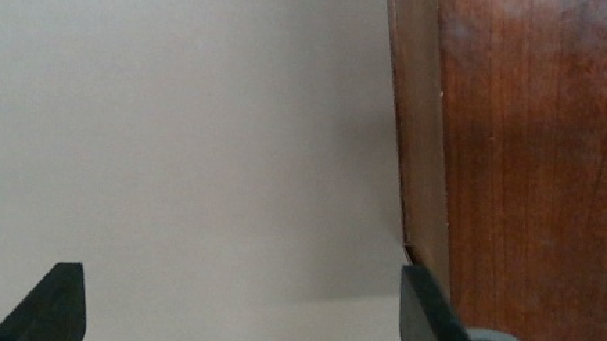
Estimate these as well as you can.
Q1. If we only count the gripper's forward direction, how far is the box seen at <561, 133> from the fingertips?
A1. I'd say 24.8 cm.

